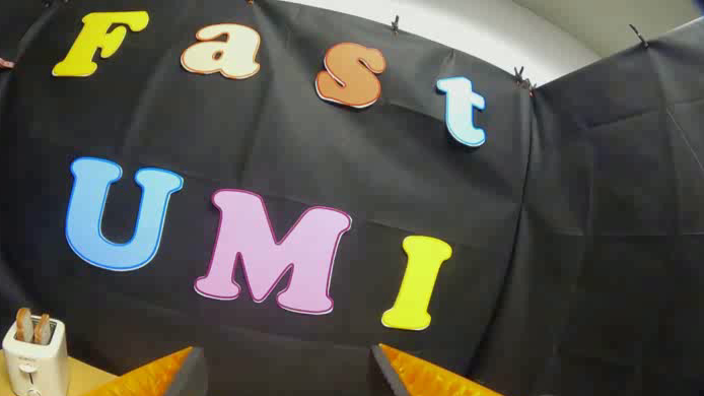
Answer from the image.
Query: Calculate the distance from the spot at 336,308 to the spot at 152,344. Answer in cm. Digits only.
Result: 49.2
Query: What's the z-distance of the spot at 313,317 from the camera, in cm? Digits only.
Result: 77.9
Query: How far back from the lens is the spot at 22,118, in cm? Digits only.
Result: 60.5
